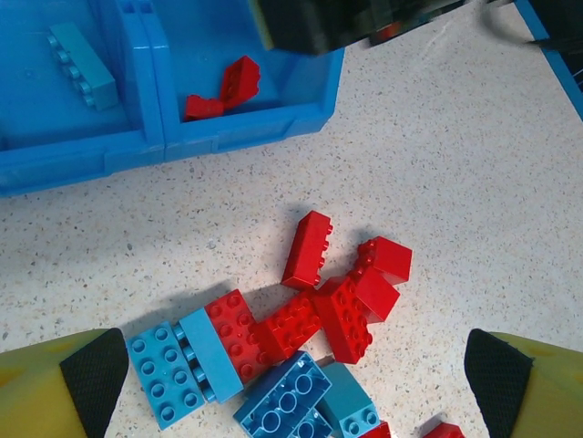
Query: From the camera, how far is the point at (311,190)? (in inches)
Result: That's 13.9 in.
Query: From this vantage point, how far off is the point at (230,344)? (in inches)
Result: 10.3 in.
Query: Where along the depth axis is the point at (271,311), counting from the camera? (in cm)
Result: The depth is 30.0 cm.
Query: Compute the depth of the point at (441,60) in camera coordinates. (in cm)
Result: I'd estimate 50.3 cm.
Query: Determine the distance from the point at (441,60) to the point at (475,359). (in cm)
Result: Best guess: 51.8 cm.
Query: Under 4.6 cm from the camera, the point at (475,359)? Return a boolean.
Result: false
